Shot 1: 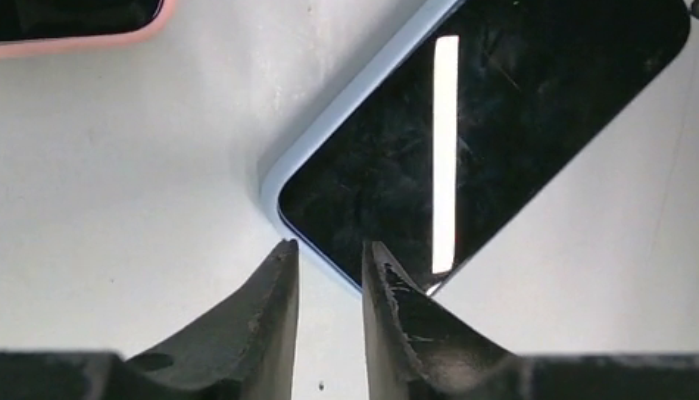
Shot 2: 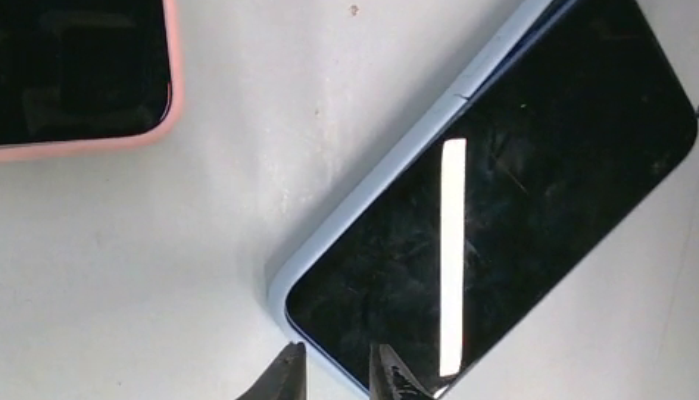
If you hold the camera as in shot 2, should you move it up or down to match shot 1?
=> down
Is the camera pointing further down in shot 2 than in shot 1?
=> no
